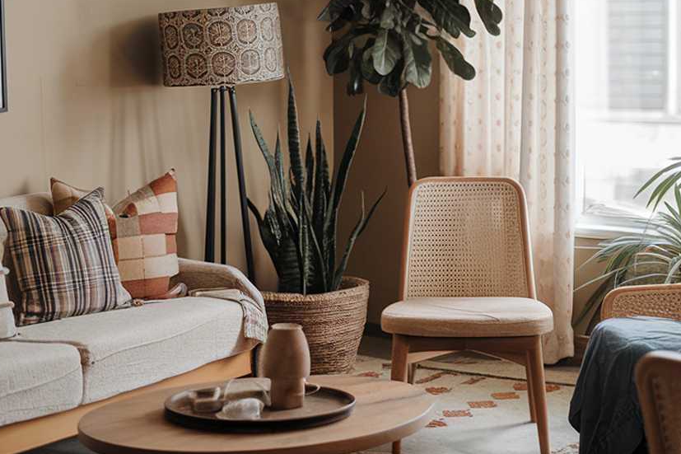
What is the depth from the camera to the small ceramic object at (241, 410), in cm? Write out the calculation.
Edge pixels: (221, 409), (263, 409)
True size across the view ≈ 10.0 cm
Apparent size = 263 - 221 = 42 px
Focal length ≈ 1300 px
Distance from the camera = focal length · true size / apparent size = 1300 · 10.0 / 42 = 309.5 cm
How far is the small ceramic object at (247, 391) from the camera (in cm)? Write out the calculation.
Edge pixels: (224, 389), (270, 392)
True size across the view ≈ 11.5 cm
Apparent size = √((270 - 224)² + (392 - 389)²) = 46 px
Distance from the camera = focal length · true size / apparent size = 1300 · 11.5 / 46 = 325.0 cm
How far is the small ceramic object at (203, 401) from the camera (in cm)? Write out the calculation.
Edge pixels: (183, 403), (224, 395)
True size across the view ≈ 10.1 cm
Apparent size = √((224 - 183)² + (403 - 395)²) = 42 px
Distance from the camera = focal length · true size / apparent size = 1300 · 10.1 / 42 = 312.6 cm
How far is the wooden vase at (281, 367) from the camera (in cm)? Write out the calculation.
Edge pixels: (284, 323), (284, 410)
True size across the view ≈ 21.0 cm
Apparent size = 410 - 323 = 87 px
Distance from the camera = focal length · true size / apparent size = 1300 · 21.0 / 87 = 313.8 cm
